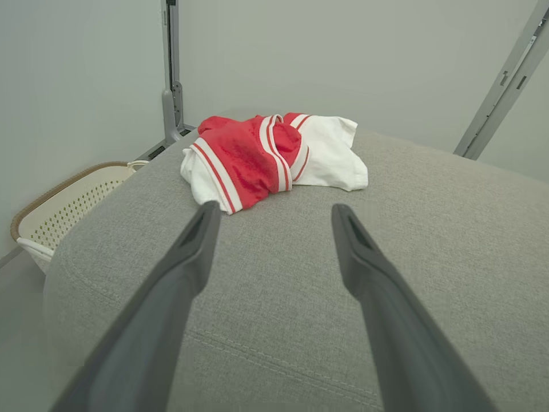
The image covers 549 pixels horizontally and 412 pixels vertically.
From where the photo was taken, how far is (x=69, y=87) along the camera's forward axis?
538 millimetres

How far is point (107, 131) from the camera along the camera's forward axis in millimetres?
680

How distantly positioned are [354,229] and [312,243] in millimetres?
202

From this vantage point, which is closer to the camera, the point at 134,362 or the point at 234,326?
the point at 134,362

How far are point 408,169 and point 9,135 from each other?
0.673 m

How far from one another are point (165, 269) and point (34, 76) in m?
0.609

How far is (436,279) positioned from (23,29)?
2.279ft

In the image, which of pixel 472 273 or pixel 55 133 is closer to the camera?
pixel 472 273

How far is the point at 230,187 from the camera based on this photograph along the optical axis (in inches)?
11.95

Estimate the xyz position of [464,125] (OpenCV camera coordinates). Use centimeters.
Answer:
(57.1, -24.3, 83.7)

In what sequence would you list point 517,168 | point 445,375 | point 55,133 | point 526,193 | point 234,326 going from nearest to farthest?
point 445,375 → point 234,326 → point 526,193 → point 55,133 → point 517,168

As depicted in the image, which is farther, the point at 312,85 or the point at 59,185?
the point at 312,85

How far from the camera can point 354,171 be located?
359 millimetres

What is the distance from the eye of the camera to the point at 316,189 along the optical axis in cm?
35.6

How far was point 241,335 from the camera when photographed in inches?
9.21

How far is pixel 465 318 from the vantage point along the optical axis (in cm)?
25.7

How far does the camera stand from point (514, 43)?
0.693m

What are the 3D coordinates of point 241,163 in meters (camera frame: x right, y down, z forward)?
(-0.038, -0.048, 0.312)

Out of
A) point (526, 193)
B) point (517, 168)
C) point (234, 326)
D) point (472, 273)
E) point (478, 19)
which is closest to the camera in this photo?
point (234, 326)

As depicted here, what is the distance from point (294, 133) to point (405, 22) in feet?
2.122

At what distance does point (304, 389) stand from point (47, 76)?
0.647 metres

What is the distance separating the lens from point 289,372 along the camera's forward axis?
0.226m

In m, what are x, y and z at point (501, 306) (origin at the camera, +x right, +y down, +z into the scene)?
(0.218, 0.097, 0.269)
